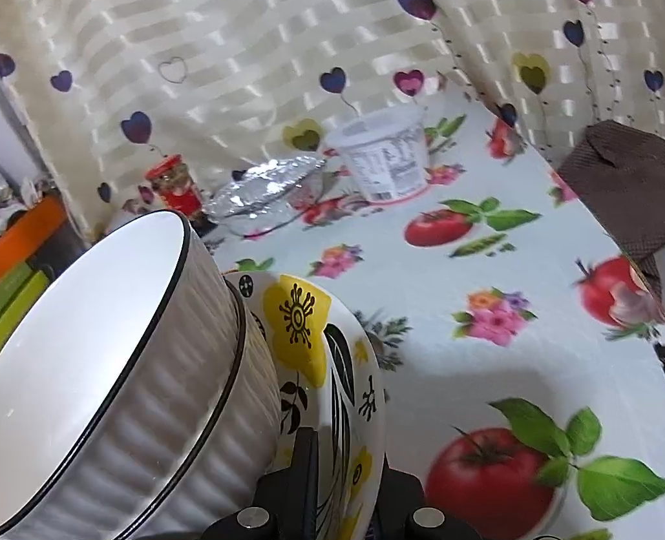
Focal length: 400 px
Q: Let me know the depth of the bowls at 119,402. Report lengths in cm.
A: 6.4
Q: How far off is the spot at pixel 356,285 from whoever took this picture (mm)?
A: 345
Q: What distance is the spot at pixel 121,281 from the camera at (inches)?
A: 5.4
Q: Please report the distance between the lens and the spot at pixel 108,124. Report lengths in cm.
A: 64.8
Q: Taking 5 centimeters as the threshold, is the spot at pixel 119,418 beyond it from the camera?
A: yes
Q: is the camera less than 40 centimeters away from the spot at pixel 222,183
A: no
